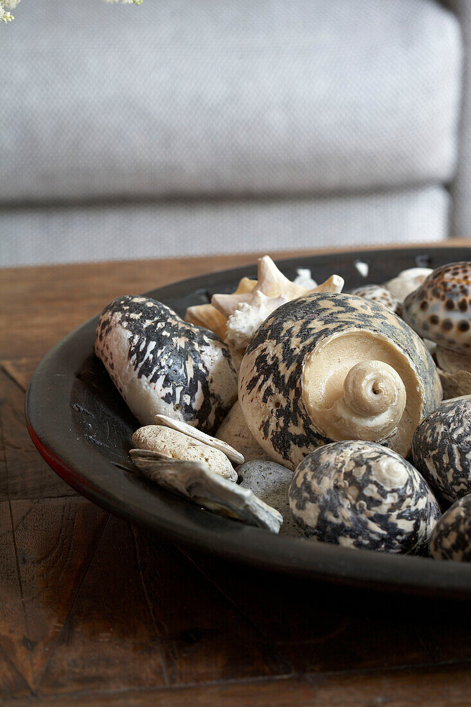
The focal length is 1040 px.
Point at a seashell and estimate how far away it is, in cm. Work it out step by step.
Pixel: (334, 376)
Edges: (239, 387), (434, 367)
Size in pixels = sqrt((434 - 239)^2 + (387 - 367)^2) = 196 px
Real size ≈ 8.6 cm
Distance from the camera = focal length * real size / size in pixels = 1040 * 8.6 / 196 = 45.6 cm
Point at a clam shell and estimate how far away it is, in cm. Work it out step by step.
Pixel: (206, 488)
Edges: (130, 453), (281, 522)
Size in pixels = sqrt((281 - 130)^2 + (522 - 453)^2) = 166 px
Real size ≈ 6.2 cm
Distance from the camera = focal length * real size / size in pixels = 1040 * 6.2 / 166 = 38.8 cm
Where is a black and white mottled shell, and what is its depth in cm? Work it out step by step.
Pixel: (290, 358)
Edges: (243, 410), (398, 317)
Size in pixels = sqrt((398 - 243)^2 + (410 - 317)^2) = 181 px
Real size ≈ 8.0 cm
Distance from the camera = focal length * real size / size in pixels = 1040 * 8.0 / 181 = 46.0 cm
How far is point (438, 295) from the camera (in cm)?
51.2
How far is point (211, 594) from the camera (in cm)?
40.6
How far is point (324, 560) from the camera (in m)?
0.351
